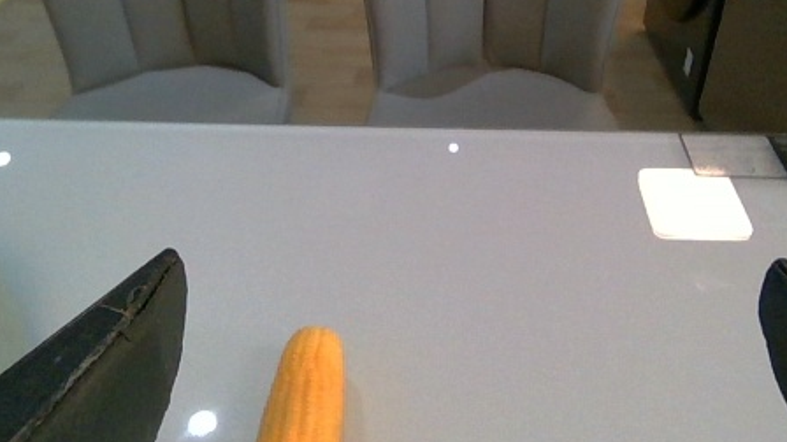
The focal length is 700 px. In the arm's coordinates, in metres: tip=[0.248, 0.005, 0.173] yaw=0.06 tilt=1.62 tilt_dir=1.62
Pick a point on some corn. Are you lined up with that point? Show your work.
Corn: pixel (296, 441)
Going straight down, the gripper lands: below the picture
Error right in the picture ≈ -0.082 m
Error up in the picture ≈ 0.183 m
Picture right, in the arm's axes = (cos(yaw), sin(yaw)) = (cos(0.06), sin(0.06)) = (0.998, 0.060)
Picture up, in the arm's axes = (-sin(yaw), cos(yaw)) = (-0.060, 0.998)
Move = error right × picture right + error up × picture up = -0.082 × (0.998, 0.060) + 0.183 × (-0.060, 0.998) = (-0.093, 0.178) m
Target = tip + move = (0.248, 0.005) + (-0.093, 0.178) = (0.155, 0.183) m
Length of the move = √((-0.093)² + 0.178²) = 0.201 m
Lined up (within 0.02 m)? 0.201 ≥ 0.02, so no
